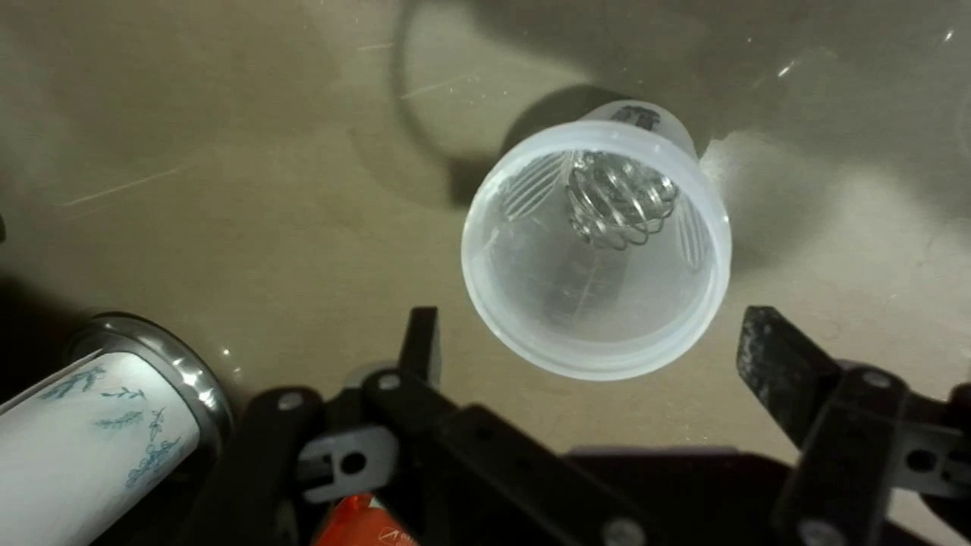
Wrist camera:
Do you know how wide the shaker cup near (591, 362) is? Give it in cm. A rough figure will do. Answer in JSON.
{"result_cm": 9}
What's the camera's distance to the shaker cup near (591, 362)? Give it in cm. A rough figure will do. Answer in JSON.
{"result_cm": 21}
